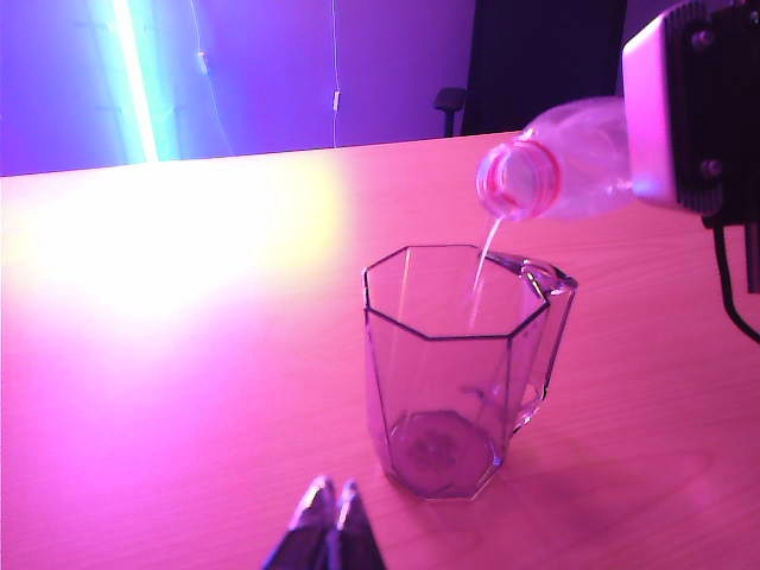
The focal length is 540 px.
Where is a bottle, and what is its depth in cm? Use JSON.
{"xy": [565, 169], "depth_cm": 22.3}
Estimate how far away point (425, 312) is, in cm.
28.2
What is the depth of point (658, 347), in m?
0.368
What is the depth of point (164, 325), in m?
0.378
